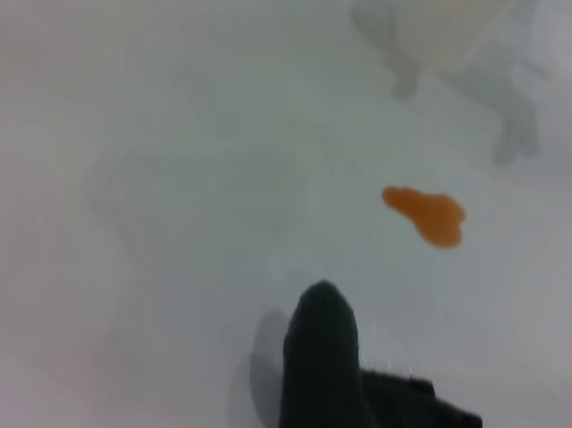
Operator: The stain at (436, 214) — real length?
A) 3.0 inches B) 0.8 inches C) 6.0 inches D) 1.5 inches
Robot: D
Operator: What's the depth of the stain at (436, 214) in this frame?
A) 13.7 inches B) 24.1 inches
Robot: A
